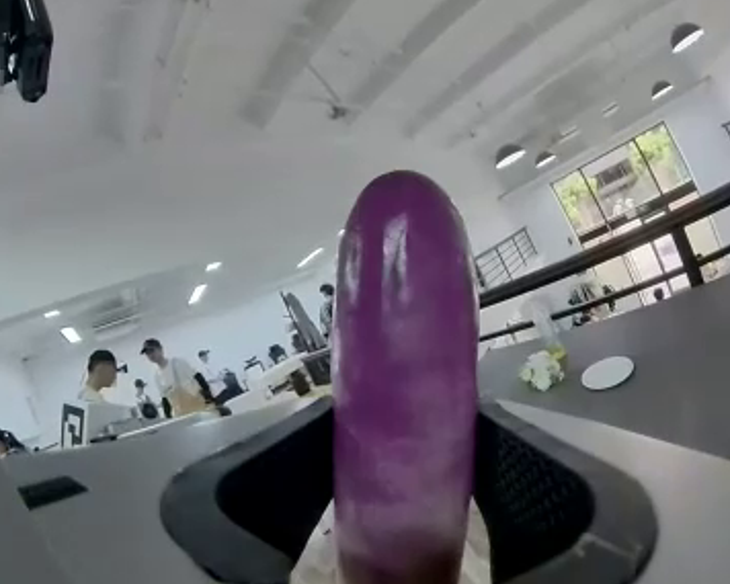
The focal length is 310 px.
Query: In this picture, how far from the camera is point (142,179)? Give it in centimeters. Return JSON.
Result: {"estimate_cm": 250}
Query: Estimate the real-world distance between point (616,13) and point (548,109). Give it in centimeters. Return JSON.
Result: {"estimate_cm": 268}
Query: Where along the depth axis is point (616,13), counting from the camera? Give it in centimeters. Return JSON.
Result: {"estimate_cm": 273}
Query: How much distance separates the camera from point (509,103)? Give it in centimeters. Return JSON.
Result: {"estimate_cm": 476}
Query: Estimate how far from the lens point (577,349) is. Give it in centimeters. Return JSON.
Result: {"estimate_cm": 97}
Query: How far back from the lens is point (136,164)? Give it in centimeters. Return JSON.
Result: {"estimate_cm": 245}
